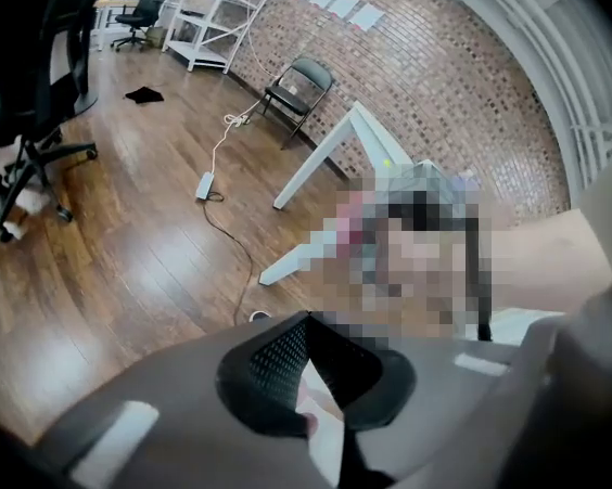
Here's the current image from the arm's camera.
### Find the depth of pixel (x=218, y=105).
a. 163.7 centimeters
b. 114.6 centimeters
b

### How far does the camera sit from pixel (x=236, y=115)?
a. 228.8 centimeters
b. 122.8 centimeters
b

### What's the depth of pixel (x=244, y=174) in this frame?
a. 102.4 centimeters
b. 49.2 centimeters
a

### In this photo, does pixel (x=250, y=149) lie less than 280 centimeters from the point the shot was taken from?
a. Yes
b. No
a

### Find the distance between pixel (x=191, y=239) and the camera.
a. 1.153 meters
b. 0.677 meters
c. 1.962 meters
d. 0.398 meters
b

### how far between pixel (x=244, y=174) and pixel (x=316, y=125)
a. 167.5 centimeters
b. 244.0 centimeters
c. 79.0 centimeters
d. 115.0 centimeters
d

